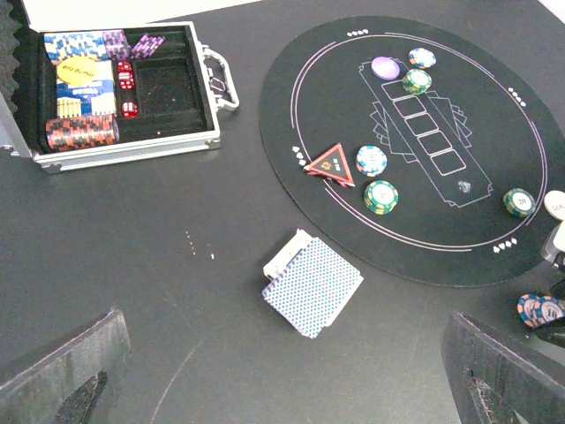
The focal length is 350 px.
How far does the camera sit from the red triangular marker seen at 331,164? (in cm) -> About 45.0 centimeters.
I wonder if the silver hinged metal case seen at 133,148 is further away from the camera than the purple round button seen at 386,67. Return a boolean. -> False
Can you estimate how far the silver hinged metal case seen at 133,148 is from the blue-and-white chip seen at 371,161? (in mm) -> About 296 millimeters.
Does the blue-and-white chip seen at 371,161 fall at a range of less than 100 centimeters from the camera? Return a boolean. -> True
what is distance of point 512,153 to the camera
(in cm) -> About 51.7 centimeters.
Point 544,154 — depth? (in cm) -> About 52.7 centimeters.
